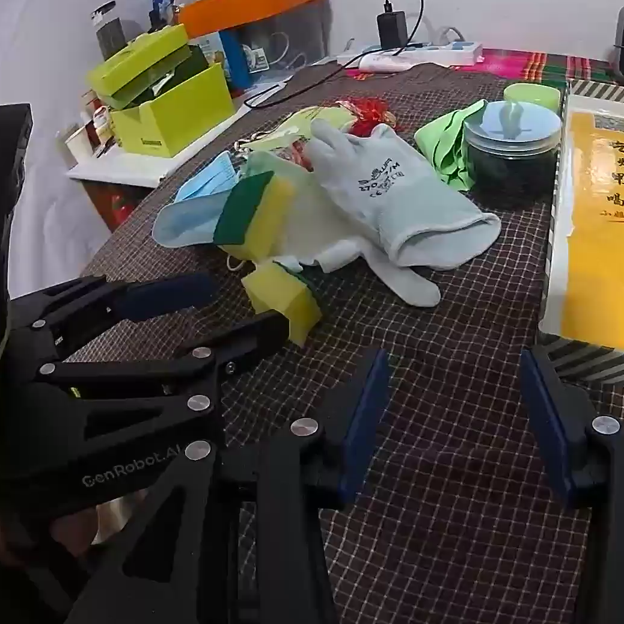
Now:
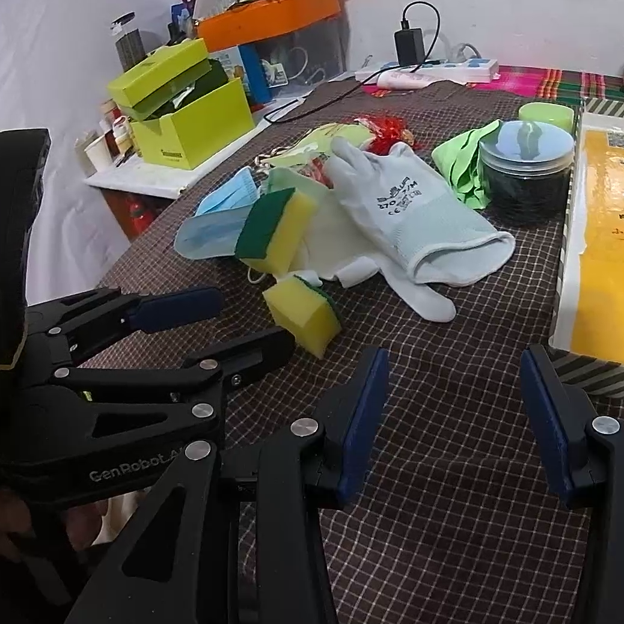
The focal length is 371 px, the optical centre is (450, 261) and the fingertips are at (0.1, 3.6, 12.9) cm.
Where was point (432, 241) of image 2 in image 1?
[415, 223]
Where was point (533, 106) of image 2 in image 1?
[518, 87]
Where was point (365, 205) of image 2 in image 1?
[346, 188]
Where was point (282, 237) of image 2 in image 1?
[261, 222]
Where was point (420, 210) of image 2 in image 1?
[403, 192]
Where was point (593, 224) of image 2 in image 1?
[581, 206]
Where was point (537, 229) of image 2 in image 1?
[523, 210]
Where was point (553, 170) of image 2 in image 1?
[539, 150]
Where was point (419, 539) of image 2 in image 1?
[409, 534]
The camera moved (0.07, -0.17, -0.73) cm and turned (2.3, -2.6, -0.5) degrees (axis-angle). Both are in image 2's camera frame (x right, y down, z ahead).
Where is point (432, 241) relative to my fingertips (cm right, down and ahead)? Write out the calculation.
Same point in image 1: (415, 223)
Lens distortion: small
Corrected for the turn = (415, 223) rotated by (-2.3, 2.6, 0.5) degrees = (432, 238)
Disparity in y = 238 - 241 = -3 px, too small to triangulate
Depth ≈ 23.2 cm
Right of the camera = (x - centre x) × depth / focal length = (432 - 450) × 23.2 / 371 = -1.1 cm
Down from the camera = (y - centre y) × depth / focal length = (241 - 261) × 23.2 / 371 = -1.3 cm
Offset = (right, down, depth) - fingertips = (-1.1, -1.3, 23.2) - (0.1, 3.6, 12.9) = (-1.2, -4.9, 10.3) cm
If I closed now, would that point be between the fingertips? no
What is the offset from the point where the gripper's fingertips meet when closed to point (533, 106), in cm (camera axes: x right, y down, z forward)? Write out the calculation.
Same point in image 1: (518, 87)
Lens distortion: too large to triangulate
Depth ≈ 30.7 cm
Right of the camera ≈ 7.5 cm
Down from the camera ≈ -14.0 cm
Offset = (right, down, depth) - fingertips = (7.5, -14.0, 30.7) - (0.1, 3.6, 12.9) = (7.4, -17.6, 17.8) cm
If I closed now, would that point be between the fingertips? no
